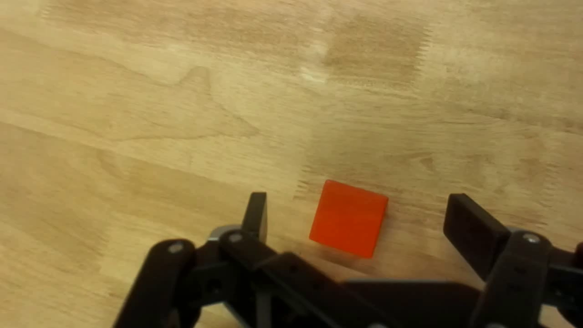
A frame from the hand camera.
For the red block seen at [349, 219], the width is 0.033 meters.
